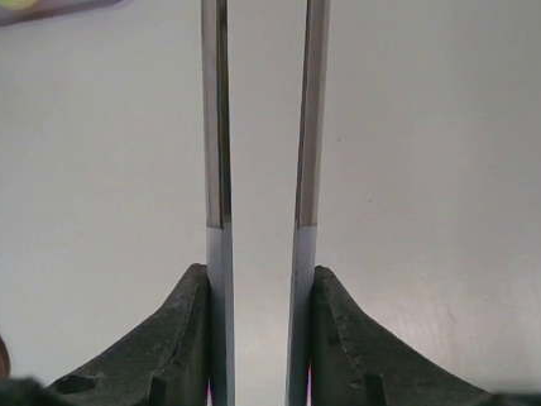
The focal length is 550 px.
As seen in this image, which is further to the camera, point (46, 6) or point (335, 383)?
point (46, 6)

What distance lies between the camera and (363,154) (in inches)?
14.19

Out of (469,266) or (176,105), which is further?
(176,105)

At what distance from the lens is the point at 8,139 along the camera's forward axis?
18.73 inches

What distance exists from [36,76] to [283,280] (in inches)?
10.38

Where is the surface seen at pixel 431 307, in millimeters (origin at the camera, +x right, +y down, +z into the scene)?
(108, 70, 364)

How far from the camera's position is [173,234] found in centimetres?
43.0

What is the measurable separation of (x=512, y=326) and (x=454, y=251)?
0.061 meters

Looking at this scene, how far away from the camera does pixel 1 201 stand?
49.4cm

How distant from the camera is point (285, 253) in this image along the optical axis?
15.58 inches

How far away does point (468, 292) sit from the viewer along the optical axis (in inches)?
13.90

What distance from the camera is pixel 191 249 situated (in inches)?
16.75

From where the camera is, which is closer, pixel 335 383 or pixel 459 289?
pixel 335 383

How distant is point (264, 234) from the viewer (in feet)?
1.309

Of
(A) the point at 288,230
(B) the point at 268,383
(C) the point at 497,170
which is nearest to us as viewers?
(C) the point at 497,170

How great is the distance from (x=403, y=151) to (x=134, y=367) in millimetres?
296

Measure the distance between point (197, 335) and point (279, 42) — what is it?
302 millimetres

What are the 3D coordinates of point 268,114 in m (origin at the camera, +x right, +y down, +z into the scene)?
(-0.001, -0.061, 0.377)

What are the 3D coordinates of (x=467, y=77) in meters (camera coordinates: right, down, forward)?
(0.118, -0.075, 0.327)

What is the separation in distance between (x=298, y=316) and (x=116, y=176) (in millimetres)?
338

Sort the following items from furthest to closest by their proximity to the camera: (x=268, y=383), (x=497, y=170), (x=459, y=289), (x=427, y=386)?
(x=268, y=383), (x=459, y=289), (x=497, y=170), (x=427, y=386)

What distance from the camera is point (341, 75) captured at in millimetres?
355

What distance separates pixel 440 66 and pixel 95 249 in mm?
310
